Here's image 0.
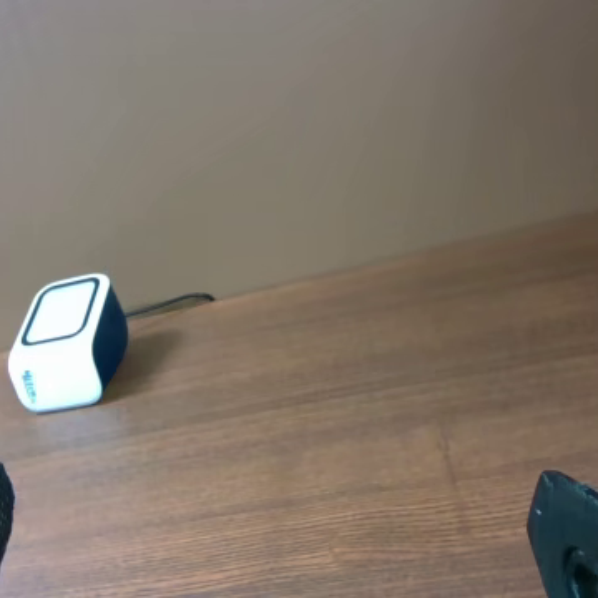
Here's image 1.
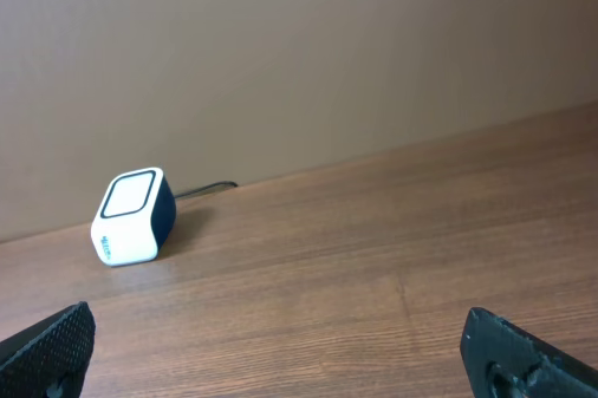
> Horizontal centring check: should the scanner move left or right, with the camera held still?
right
